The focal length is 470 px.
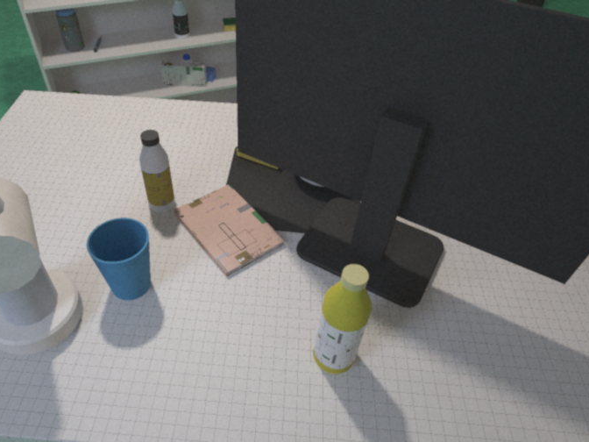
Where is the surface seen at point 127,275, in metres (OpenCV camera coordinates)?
(-0.241, 0.079, 0.668)

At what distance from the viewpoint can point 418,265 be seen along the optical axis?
2.637 ft

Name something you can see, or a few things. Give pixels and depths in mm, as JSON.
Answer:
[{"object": "monitor", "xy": [457, 130], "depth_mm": 612}, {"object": "bottle", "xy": [343, 321], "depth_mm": 573}, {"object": "book", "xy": [229, 229], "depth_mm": 827}, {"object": "cup", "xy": [119, 247], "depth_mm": 725}]

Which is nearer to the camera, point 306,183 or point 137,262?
point 137,262

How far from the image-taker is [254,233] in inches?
32.45

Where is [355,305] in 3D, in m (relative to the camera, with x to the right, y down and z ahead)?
(0.072, 0.100, 0.564)

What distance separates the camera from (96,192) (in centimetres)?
88.3

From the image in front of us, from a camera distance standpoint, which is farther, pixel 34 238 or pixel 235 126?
pixel 235 126

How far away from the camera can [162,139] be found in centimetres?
101.0

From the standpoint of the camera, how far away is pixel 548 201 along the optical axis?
2.017ft

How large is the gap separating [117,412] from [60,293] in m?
0.200

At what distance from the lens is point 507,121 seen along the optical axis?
1.887 feet

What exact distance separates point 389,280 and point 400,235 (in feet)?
0.344

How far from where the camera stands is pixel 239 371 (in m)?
0.659

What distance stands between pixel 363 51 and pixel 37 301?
21.49 inches

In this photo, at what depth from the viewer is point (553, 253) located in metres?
0.659

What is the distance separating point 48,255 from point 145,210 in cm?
18.1

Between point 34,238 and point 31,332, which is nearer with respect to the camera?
point 34,238
